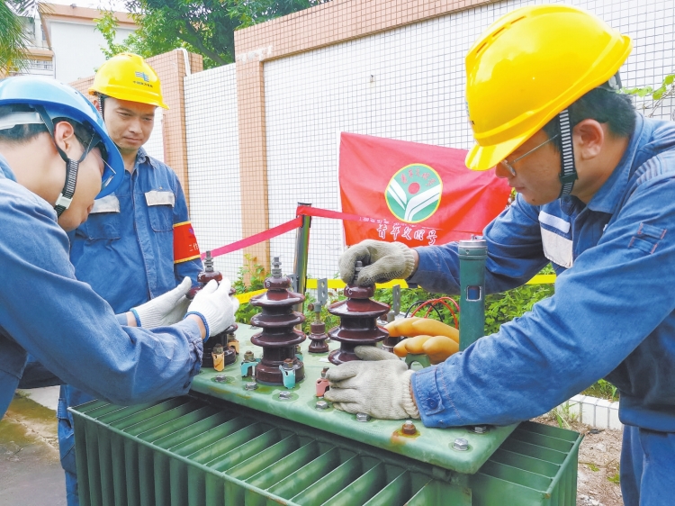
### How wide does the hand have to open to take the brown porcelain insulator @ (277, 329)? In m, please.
That'd be about 0.11 m.

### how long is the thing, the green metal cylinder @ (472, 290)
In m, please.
I'd put the green metal cylinder @ (472, 290) at 0.21 m.

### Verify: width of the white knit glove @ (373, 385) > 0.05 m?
Yes.

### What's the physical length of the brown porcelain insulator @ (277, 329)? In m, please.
It's about 0.25 m long.

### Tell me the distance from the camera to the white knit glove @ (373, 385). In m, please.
I'd estimate 1.20 m.

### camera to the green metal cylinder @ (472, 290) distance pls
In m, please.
1.31 m or so.

